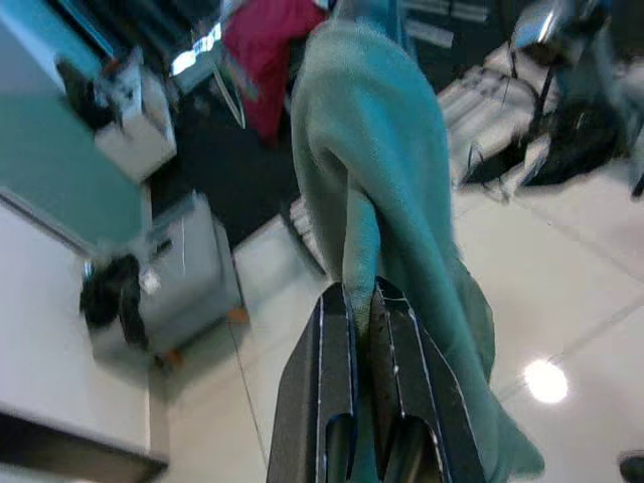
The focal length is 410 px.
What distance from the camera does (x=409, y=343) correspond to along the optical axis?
7.6 cm

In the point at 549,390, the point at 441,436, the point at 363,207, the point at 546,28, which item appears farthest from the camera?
the point at 549,390

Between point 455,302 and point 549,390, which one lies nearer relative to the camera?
point 455,302

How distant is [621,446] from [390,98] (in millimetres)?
1044

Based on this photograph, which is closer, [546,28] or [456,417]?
[456,417]

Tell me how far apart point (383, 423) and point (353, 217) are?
0.046 meters

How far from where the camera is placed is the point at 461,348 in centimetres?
10.9

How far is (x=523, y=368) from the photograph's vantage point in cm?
97.0

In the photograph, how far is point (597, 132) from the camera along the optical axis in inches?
12.47

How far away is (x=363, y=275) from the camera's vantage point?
92 mm

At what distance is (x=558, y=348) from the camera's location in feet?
3.158

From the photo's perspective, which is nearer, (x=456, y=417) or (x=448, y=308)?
(x=456, y=417)

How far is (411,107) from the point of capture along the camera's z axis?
0.107m

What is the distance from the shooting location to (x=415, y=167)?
0.111 metres

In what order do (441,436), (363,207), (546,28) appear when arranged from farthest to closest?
(546,28), (363,207), (441,436)

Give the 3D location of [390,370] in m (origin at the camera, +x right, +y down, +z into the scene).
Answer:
(0.012, 0.023, 0.072)

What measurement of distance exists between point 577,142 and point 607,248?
0.888 metres

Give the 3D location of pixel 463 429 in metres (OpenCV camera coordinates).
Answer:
(0.022, 0.031, 0.066)

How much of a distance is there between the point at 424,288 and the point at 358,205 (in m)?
0.027

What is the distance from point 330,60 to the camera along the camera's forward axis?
3.98 inches

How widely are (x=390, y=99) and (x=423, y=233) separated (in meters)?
0.035

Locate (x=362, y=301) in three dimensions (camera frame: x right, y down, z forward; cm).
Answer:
(0.8, 1.4, 9.0)

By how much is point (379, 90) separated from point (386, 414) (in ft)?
0.242
